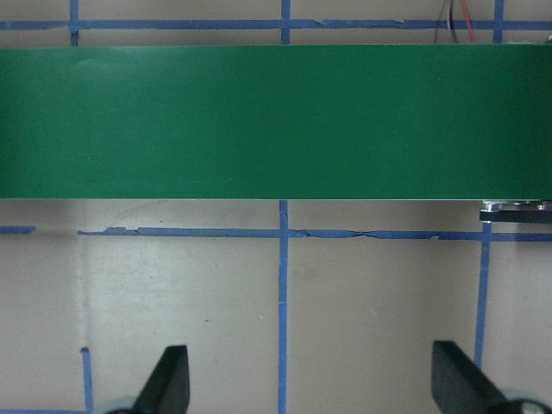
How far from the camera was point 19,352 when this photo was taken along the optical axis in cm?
50.7

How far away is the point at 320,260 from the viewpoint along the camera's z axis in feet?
1.58

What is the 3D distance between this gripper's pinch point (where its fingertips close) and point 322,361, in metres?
0.36

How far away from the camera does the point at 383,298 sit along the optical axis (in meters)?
0.48

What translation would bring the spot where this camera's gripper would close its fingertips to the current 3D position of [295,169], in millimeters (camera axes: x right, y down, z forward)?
(6, -95, 238)

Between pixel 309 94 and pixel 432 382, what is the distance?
0.990 feet

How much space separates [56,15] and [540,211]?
567 mm

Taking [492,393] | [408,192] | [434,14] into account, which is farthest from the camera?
[434,14]

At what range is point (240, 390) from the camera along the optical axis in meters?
0.51

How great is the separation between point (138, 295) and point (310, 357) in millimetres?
225

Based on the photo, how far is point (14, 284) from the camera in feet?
1.63

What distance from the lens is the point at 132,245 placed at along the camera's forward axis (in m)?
0.49

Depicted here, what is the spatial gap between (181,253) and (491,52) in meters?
0.39

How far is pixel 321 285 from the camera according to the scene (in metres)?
0.48

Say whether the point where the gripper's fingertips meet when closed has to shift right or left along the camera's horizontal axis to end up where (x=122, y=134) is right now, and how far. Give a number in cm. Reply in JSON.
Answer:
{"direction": "left", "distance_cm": 16.7}

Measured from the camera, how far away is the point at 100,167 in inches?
15.96

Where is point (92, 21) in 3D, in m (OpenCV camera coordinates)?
(-0.209, -0.210, 0.452)

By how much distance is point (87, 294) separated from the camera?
49.5cm

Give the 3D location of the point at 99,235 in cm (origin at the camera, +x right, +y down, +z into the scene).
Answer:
(-21.6, 3.5, 48.5)

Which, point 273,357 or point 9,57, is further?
point 273,357

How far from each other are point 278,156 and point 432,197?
157mm

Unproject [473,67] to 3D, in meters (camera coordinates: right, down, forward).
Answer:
(0.186, -0.133, 0.381)

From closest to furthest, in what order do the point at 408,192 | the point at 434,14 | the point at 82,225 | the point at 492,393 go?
the point at 492,393 < the point at 408,192 < the point at 434,14 < the point at 82,225

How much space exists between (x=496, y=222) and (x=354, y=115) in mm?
225

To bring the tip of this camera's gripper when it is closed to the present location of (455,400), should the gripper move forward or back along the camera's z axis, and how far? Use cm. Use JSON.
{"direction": "back", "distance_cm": 3.5}

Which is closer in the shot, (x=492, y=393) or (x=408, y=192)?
(x=492, y=393)

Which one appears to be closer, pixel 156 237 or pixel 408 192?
pixel 408 192
